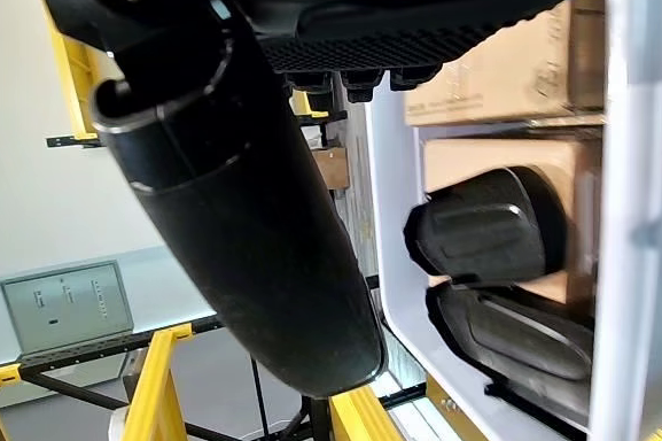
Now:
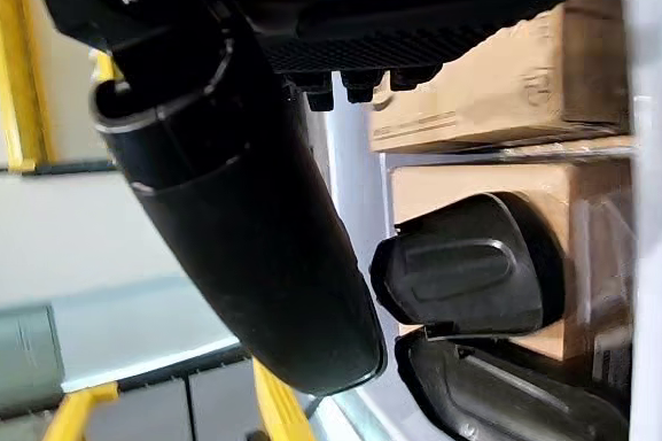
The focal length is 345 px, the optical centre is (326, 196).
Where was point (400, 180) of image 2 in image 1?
[432, 152]
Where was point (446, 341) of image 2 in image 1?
[469, 290]
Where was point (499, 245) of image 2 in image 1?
[515, 209]
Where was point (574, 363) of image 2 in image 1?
[575, 306]
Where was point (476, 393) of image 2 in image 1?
[493, 330]
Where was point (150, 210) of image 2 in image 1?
on the gripper
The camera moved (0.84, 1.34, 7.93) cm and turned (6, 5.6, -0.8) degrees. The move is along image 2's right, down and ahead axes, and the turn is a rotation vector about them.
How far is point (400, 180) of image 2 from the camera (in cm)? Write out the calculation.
In image 1: (432, 152)
Lens distortion: small
With the camera's turn undone = (432, 152) rotated by (-6, -5.6, 0.8) degrees = (396, 190)
Disparity in y = 190 - 180 = 10 px
Pixels from centre = 190 - 196 = -6 px
Depth = (focal length × move down - pixels from centre × move ahead) / disparity = (345 × 1.34 - (-6) × 7.93) / 10 = (462.3 - (-47.58)) / 10 = 509.88 / 10 = 51.0 cm
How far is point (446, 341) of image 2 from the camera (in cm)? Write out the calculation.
In image 1: (469, 290)
Lens distortion: small
With the camera's turn undone = (469, 290) rotated by (-6, -5.6, 0.8) degrees = (433, 328)
Disparity in x = 433 - 446 = -13 px
Pixels from centre = 433 - 326 = 107 px
Depth = (focal length × move right - pixels from centre × move ahead) / disparity = (345 × 0.84 - 107 × 7.93) / (-13) = (289.8 - 848.51) / (-13) = -558.71 / (-13) = 43.0 cm
